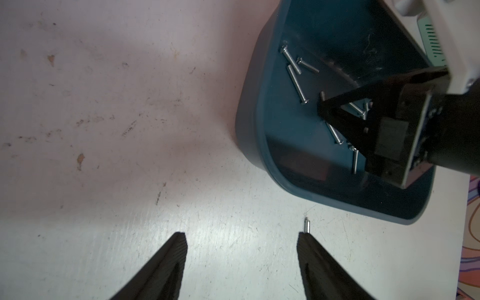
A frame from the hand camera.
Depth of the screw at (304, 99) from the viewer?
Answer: Around 19 centimeters.
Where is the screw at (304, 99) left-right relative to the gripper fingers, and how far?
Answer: It comes to 7 centimeters right.
